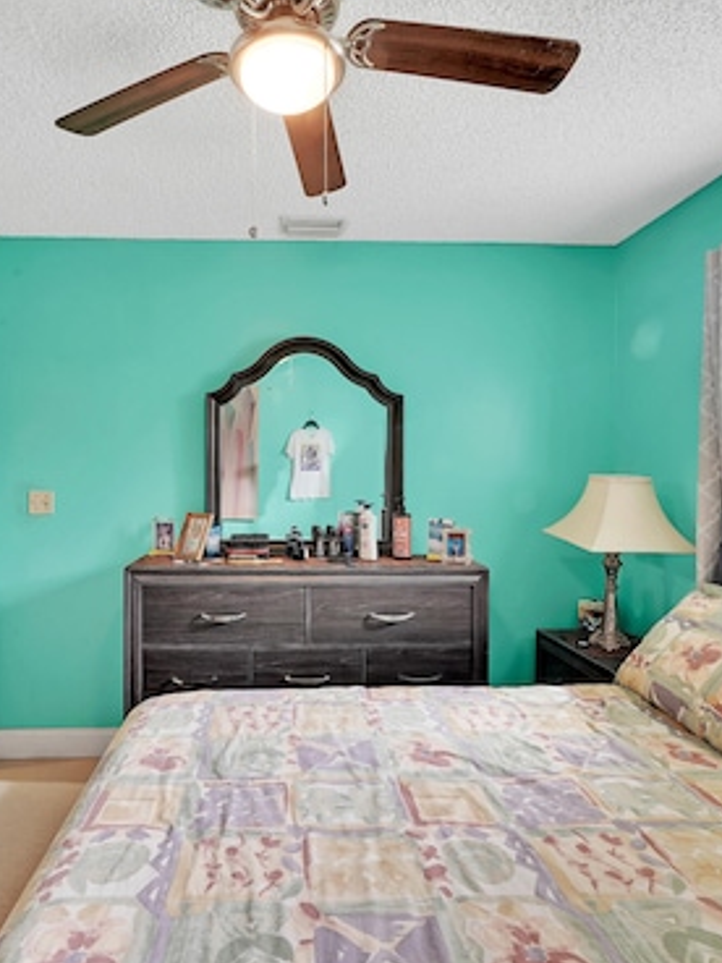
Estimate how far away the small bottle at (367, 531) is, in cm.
295.3
